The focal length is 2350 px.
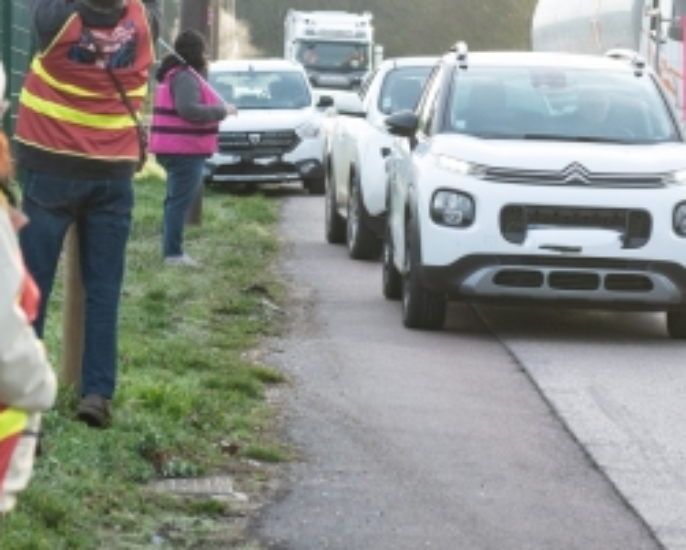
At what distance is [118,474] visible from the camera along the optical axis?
864 cm

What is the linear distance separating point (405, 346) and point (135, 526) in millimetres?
5689

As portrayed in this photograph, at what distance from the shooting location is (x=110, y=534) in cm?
773

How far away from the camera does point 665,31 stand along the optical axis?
28.9 m

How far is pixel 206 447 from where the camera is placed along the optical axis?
31.2 feet

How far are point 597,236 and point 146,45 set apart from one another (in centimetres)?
495

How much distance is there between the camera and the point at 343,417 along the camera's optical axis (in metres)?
10.7

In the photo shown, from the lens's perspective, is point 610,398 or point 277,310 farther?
point 277,310

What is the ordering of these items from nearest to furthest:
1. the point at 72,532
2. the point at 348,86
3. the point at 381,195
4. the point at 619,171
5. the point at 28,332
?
the point at 28,332, the point at 72,532, the point at 619,171, the point at 381,195, the point at 348,86

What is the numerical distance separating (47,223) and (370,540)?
2229 millimetres

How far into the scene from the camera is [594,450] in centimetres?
985

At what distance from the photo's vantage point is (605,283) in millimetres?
13839

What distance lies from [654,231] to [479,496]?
537 centimetres

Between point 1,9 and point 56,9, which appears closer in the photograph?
point 56,9

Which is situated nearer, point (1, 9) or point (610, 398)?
point (610, 398)

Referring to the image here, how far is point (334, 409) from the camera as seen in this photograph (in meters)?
10.9

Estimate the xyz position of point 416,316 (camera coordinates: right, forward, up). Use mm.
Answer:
(443, 14270, -245)

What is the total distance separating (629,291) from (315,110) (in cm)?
1620

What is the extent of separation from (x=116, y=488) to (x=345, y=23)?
50.4 metres

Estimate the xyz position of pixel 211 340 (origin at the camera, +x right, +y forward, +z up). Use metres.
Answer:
(-0.73, 13.05, -0.36)

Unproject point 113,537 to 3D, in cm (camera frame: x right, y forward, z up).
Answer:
(-75, 769, -85)

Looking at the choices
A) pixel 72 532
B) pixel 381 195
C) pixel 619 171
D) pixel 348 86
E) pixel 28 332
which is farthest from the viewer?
pixel 348 86

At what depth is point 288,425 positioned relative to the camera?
10.4m
